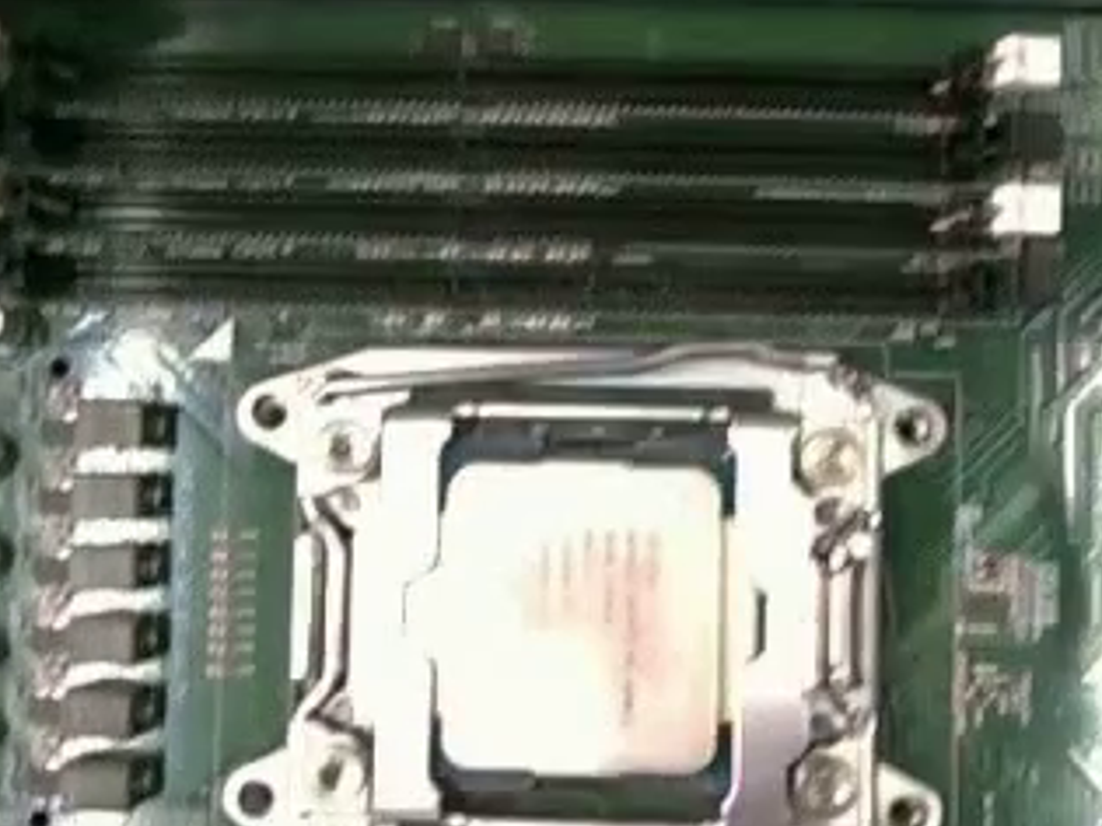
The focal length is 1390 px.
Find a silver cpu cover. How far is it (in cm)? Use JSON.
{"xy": [582, 582], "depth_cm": 19.4}
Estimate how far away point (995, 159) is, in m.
0.193
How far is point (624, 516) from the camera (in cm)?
19.5
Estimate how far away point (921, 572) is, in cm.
20.2
